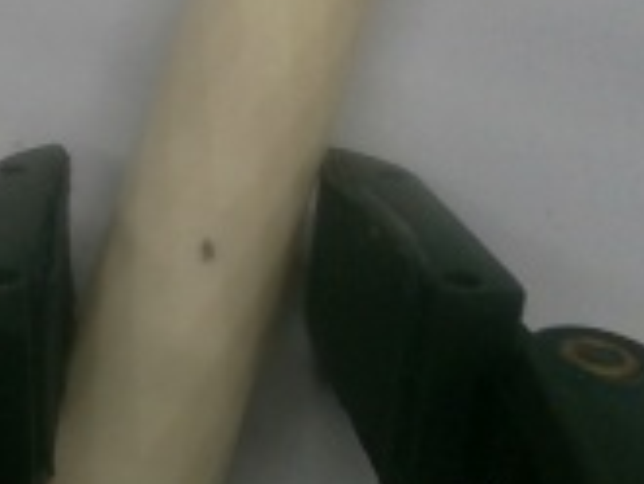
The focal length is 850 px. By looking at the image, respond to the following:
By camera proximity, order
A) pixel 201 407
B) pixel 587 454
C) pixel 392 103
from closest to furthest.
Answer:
1. pixel 587 454
2. pixel 201 407
3. pixel 392 103

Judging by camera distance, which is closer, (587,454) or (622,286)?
(587,454)

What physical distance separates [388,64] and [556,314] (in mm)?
40

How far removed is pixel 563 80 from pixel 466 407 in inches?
2.70

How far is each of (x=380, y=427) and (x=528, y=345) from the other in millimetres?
16

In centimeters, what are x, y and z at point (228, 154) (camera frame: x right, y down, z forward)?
(-1.0, -0.9, 8.7)

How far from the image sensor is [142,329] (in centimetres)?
8.3

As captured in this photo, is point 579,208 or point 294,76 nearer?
point 294,76

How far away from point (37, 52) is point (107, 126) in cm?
1.5

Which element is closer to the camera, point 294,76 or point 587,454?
point 587,454

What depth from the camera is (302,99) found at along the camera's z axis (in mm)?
90

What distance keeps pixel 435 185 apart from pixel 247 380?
46mm

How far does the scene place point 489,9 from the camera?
0.130 metres

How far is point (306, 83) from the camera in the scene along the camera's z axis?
0.091 m

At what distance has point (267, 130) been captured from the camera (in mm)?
88

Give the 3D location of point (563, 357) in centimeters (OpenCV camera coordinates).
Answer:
(1.8, 0.9, 7.3)

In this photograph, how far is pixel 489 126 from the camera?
4.97 inches

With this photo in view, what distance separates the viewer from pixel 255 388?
0.367 feet

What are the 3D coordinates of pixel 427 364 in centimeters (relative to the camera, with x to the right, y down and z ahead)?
(0.8, 1.0, 7.5)

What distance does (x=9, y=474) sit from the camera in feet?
0.229

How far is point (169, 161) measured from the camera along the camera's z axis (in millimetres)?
87

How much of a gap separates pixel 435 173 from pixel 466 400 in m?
0.051

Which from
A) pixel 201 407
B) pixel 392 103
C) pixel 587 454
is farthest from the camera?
pixel 392 103
